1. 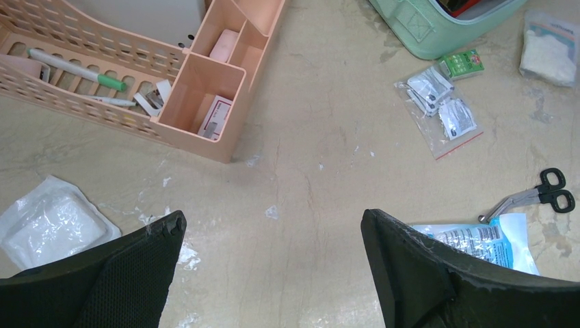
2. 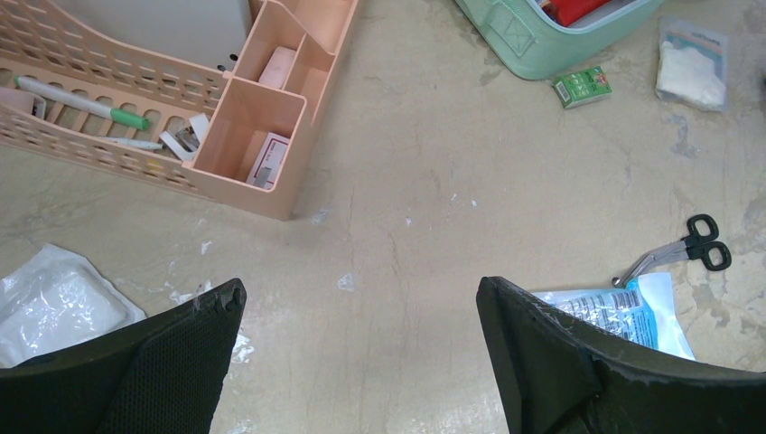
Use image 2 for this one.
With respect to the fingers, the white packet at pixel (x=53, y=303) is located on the left.
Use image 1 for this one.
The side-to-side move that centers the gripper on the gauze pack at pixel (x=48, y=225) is 25.9 centimeters left.
